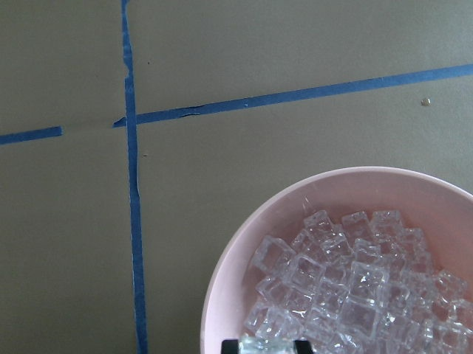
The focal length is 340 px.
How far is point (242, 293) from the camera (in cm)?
25.7
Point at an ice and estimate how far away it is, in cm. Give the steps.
Position in the image: (273, 254)
Endpoints: (262, 271), (283, 240)
Size in pixels = sqrt((283 - 262)**2 + (271 - 240)**2) = 37 px
Actual size ~ 2.8 cm
Distance = focal length * actual size / size in pixels = 340 * 2.8 / 37 = 25.7 cm
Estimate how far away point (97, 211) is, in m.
0.325
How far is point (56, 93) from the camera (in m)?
0.352
